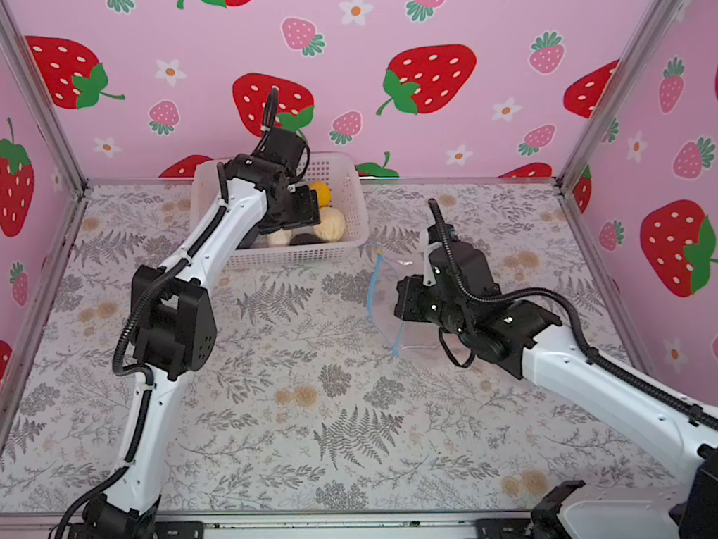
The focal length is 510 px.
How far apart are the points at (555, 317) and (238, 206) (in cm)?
40.6
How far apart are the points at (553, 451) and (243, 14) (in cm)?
93.7
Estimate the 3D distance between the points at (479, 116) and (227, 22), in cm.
58.3
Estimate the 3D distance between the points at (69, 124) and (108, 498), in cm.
80.0
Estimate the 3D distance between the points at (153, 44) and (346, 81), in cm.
39.6
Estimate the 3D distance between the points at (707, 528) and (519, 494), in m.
0.408
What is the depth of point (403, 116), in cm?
114.1
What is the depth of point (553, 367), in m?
0.546
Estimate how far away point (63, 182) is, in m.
1.229
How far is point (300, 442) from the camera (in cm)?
85.9
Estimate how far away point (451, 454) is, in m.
0.844
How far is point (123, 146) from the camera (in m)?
1.209
